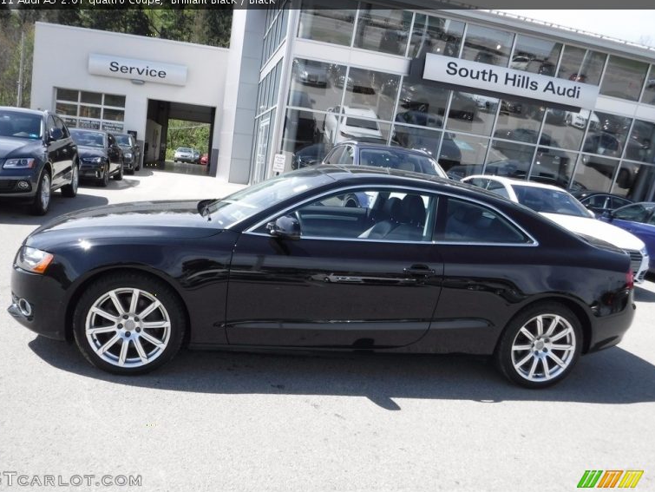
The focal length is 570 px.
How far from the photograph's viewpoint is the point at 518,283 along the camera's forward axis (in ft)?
14.3

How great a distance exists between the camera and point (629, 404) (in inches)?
179

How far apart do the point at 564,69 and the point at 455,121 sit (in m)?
4.32

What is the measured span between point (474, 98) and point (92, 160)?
1219 centimetres

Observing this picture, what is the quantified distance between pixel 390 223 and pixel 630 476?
7.39ft

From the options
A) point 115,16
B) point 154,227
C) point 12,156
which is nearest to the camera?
point 154,227

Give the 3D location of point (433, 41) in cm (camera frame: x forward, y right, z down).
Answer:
(1826, 340, -658)

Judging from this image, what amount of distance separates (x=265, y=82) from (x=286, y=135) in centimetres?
529

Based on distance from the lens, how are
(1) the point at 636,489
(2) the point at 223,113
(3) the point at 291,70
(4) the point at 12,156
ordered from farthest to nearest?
(2) the point at 223,113 > (3) the point at 291,70 > (4) the point at 12,156 > (1) the point at 636,489

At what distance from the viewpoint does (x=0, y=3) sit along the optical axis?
58086 millimetres

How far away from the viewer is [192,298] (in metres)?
3.80

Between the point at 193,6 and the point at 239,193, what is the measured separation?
60.9 metres

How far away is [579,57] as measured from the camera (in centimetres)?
1977

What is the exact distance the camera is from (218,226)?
404cm

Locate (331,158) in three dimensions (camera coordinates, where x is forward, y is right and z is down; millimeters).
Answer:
(10195, 76, -1578)

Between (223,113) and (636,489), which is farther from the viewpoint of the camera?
(223,113)

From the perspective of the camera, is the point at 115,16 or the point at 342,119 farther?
the point at 115,16

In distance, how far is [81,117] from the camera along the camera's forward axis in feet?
90.2

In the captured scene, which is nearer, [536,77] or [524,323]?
[524,323]

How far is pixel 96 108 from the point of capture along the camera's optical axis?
90.8 feet

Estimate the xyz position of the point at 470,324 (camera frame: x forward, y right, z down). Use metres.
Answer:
(4.31, 1.09, 0.60)

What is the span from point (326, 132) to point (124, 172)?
7.85 metres

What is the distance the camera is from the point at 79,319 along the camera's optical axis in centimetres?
374
